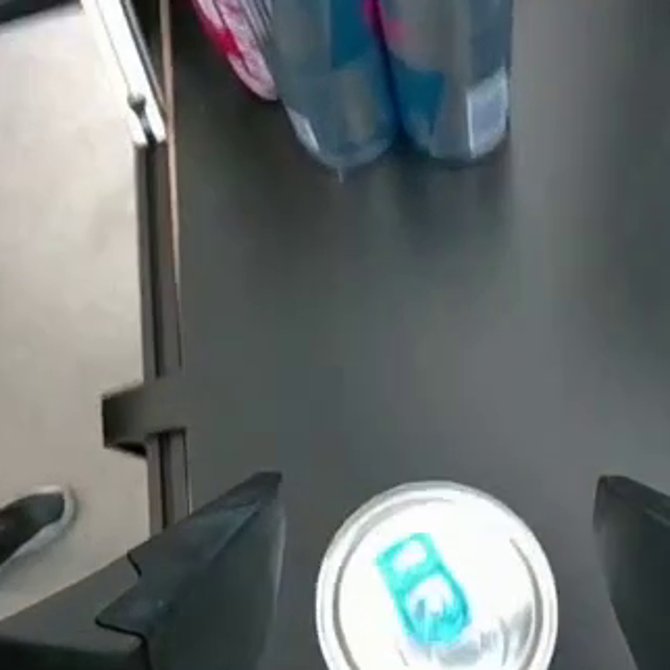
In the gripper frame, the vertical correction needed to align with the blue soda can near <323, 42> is 8.7 cm up.
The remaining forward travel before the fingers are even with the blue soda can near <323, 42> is 20.1 cm.
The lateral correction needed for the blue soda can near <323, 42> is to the left.
